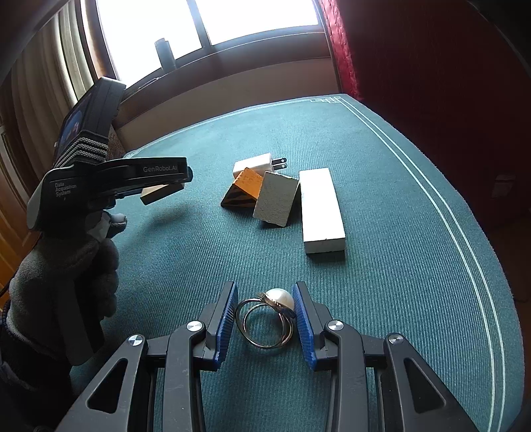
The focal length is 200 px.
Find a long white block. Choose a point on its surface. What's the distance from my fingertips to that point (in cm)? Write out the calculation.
Where the fingertips would meet: at (268, 289), depth ≈ 12.9 cm
Long white block: at (323, 231), depth ≈ 13.8 cm
Forward = object depth − fingertip depth = 13.8 − 12.9 = 0.9 cm
Right of the fingertips ≈ 3.9 cm
Down from the fingertips ≈ -3.8 cm
Total distance = √(forward² + right² + down²) = √(0.9² + 3.9² + (-3.8)²) = 5.5 cm
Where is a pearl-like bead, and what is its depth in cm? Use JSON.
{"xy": [281, 296], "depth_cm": 11.0}
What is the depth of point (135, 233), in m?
0.224
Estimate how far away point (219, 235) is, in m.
0.184
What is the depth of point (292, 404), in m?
0.083
